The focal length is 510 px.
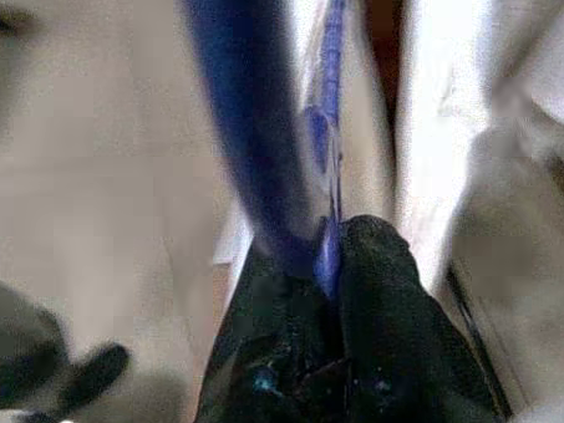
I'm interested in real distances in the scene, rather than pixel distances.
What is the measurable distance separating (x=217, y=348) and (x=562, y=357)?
0.997 metres

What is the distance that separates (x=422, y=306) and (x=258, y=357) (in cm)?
2.3

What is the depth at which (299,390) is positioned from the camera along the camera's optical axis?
6.1cm

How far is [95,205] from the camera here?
36.88 inches

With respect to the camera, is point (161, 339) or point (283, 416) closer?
point (283, 416)

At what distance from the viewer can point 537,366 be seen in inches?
34.33

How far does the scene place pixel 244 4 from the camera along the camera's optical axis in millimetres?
62

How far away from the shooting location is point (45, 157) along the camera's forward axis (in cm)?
98.1

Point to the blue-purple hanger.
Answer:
[249, 105]

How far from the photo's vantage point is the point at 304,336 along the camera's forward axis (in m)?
0.065

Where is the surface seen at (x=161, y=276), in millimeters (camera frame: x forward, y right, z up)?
(884, -210, -114)

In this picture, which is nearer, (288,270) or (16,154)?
(288,270)

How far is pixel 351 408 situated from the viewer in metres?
0.062

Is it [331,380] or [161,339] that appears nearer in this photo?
[331,380]

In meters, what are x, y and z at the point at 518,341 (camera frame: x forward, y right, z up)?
(0.889, 0.424, -0.233)

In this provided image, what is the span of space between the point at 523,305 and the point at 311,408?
0.983m

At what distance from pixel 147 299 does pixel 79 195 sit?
24.5 centimetres

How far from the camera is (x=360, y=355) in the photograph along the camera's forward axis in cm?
6.2
